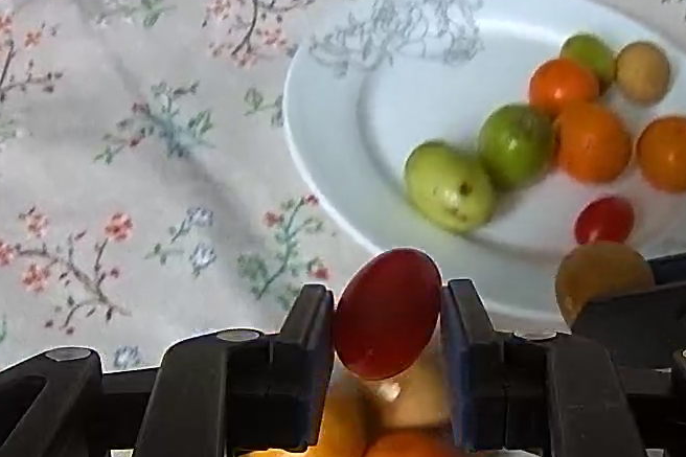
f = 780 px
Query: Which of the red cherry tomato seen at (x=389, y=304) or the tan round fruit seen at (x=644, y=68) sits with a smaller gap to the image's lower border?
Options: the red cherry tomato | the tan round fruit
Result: the red cherry tomato
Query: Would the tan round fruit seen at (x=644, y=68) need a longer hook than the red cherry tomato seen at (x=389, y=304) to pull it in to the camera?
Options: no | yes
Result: yes
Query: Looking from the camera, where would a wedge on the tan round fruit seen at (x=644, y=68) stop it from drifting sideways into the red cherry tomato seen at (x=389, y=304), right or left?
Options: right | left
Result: left
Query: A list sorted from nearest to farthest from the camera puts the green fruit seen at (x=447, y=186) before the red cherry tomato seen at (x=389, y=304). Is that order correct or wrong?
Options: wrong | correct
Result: wrong
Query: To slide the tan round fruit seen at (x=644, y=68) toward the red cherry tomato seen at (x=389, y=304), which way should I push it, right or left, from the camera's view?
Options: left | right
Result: left
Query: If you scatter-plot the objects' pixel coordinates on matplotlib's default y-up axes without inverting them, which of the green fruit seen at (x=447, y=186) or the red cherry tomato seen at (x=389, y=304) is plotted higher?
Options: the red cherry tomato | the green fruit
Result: the red cherry tomato
